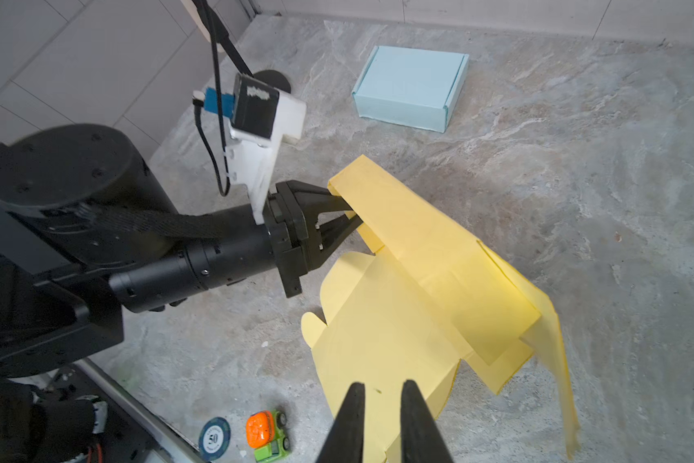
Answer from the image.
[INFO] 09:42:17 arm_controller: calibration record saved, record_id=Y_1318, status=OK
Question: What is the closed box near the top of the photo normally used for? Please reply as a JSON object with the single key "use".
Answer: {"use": "storing or packaging items"}

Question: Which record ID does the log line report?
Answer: The log line reports the record ID Y_1318.

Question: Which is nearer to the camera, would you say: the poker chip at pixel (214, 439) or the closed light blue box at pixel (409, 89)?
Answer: It's the poker chip.

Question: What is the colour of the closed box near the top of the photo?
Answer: Light blue

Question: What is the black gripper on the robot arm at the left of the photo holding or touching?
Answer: It is gripping part of a partly folded yellow cardboard box.

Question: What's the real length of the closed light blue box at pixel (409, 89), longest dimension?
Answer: Roughly 0.162 meters at its longest.

